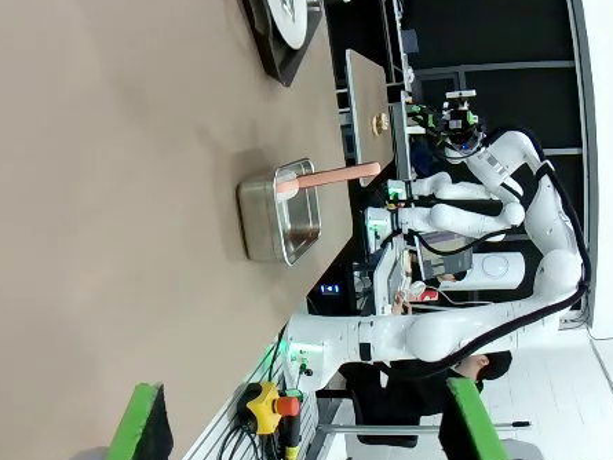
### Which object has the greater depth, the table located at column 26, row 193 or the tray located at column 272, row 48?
tray

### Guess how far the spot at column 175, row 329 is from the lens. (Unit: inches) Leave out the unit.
18.3

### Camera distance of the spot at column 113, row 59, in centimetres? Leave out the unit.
39.6

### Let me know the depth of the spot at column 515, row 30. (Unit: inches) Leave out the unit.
160.9

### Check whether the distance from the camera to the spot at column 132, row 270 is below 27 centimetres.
No

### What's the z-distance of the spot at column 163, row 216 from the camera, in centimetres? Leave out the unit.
46.1

